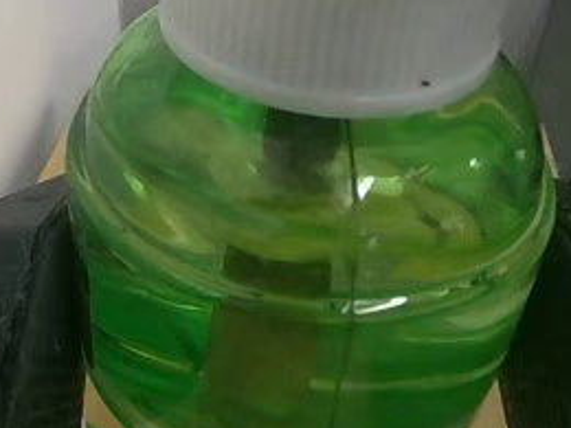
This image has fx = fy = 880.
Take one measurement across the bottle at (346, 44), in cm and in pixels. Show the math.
True span: about 3.2 cm
Opposite edges: (111, 57), (499, 37)
Span in pixels = sqrt((499 - 111)^2 + (57 - 37)^2) = 389 px
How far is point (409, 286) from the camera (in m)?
0.067
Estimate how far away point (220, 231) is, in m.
0.066
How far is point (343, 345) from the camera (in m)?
0.068
